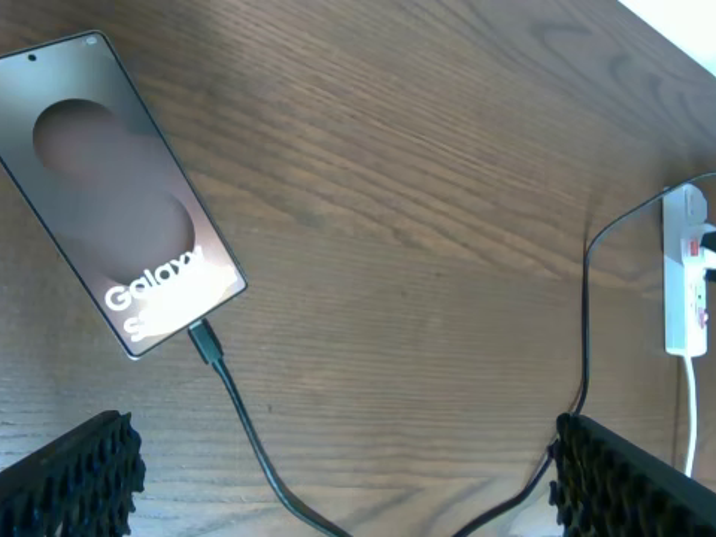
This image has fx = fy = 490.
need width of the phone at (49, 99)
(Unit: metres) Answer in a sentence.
Edge to edge, the phone at (49, 99) spans 0.075 m.
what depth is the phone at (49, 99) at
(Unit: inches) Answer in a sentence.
Along the camera's viewing axis, the phone at (49, 99) is 9.6 in out.
